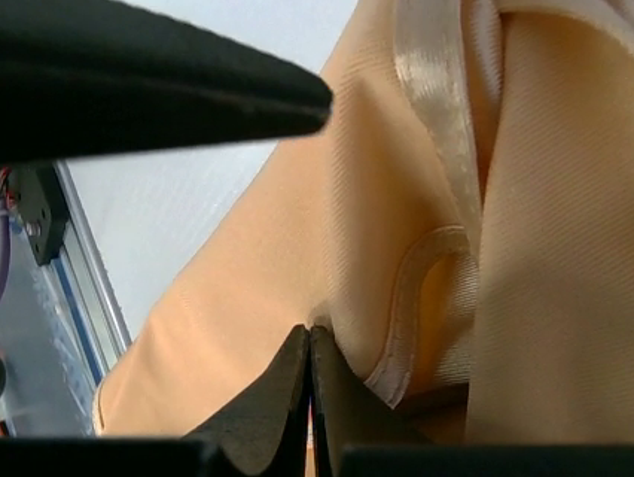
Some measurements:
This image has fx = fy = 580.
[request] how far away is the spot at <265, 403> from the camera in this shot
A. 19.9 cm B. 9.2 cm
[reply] B. 9.2 cm
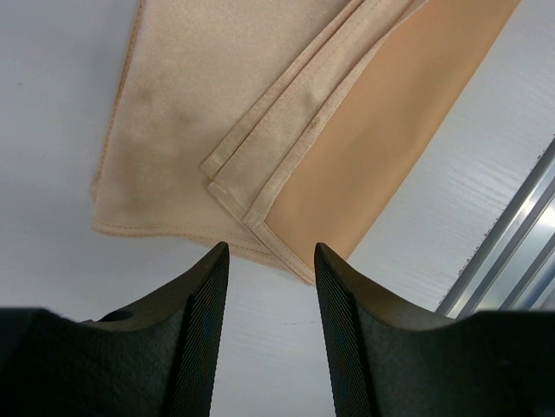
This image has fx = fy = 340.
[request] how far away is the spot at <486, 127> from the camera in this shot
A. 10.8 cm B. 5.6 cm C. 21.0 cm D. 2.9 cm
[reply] C. 21.0 cm
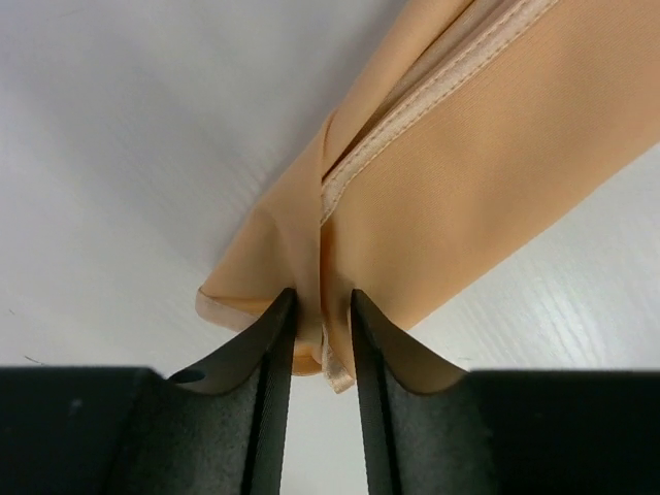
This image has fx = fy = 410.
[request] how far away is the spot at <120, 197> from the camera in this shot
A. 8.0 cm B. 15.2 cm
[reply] B. 15.2 cm
